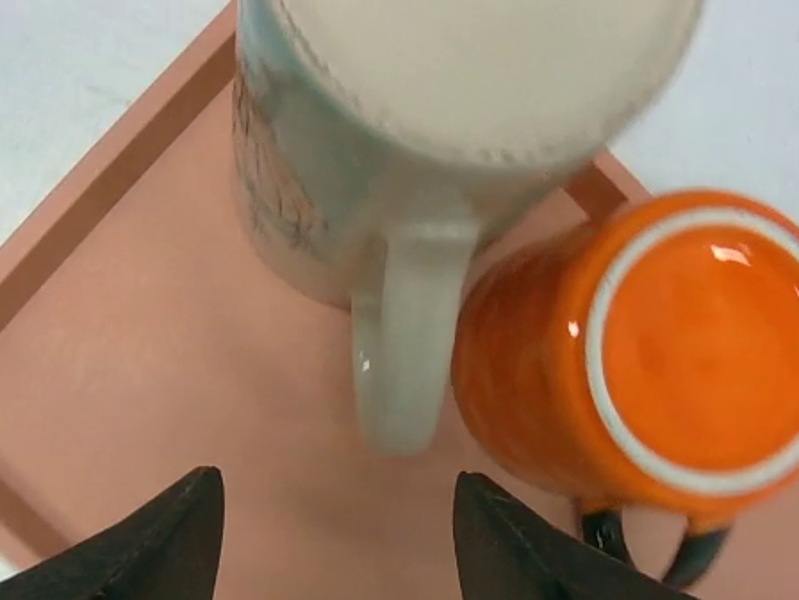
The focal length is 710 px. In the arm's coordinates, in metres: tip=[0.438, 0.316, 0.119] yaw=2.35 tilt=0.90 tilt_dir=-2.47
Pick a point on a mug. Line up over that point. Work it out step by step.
Mug: at (412, 106)
Spot straight below the gripper: (305, 458)
Error right in the image ≈ 0.005 m
Error up in the image ≈ 0.061 m
Image right, in the arm's axes = (cos(yaw), sin(yaw)) = (cos(2.35), sin(2.35)) = (-0.703, 0.711)
Image up, in the arm's axes = (-sin(yaw), cos(yaw)) = (-0.711, -0.703)
Move = error right * image right + error up * image up = 0.005 * (-0.703, 0.711) + 0.061 * (-0.711, -0.703) = (-0.047, -0.039) m
New position = tip + move = (0.438, 0.316) + (-0.047, -0.039) = (0.391, 0.277) m
Distance to move = sqrt((-0.047)^2 + (-0.039)^2) = 0.061 m
Lined up before moving (within 0.02 m)? 0.061 >= 0.02, so no
